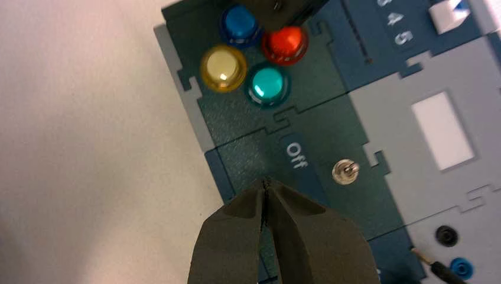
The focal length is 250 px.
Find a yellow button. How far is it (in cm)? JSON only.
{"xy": [223, 66], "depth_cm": 17.0}
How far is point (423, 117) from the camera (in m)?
0.170
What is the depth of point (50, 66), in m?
0.279
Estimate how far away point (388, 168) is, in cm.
17.0
